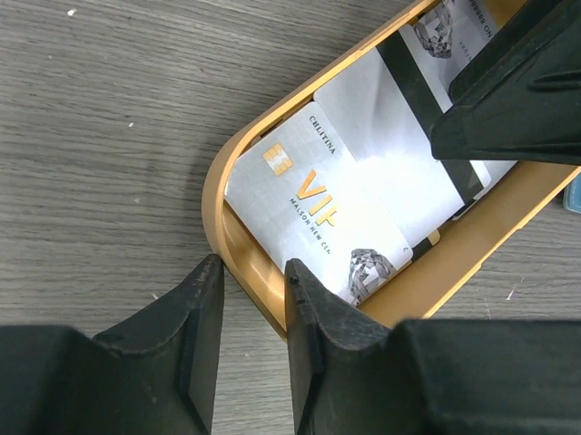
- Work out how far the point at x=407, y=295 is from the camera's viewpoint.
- 6.8 inches
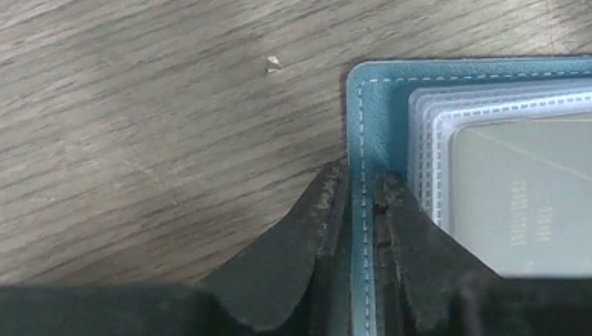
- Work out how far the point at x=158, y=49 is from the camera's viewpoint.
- 5.7 inches
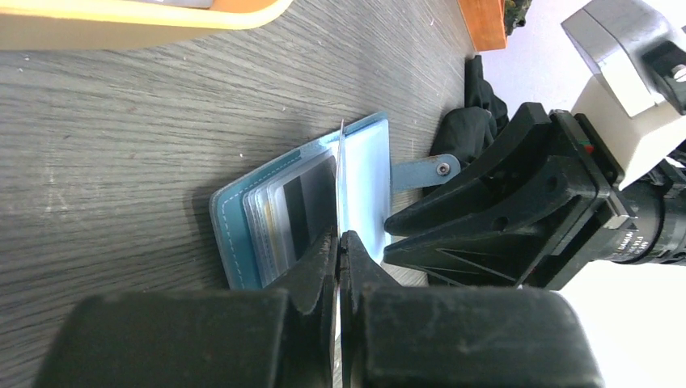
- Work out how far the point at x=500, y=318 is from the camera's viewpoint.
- 1.3 inches
